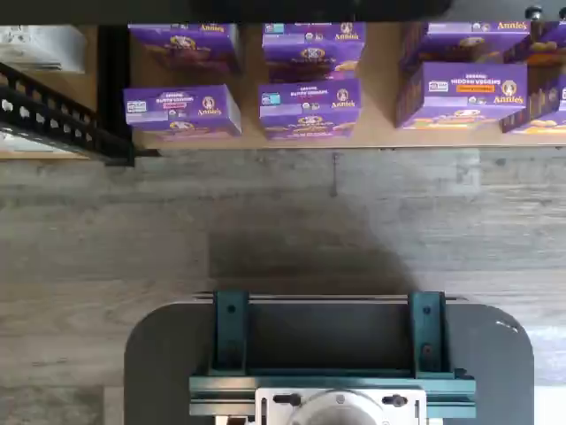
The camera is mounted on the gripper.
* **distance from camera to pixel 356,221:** 39 in
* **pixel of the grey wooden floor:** 353,221
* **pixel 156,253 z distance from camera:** 39 in
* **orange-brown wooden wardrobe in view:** 0
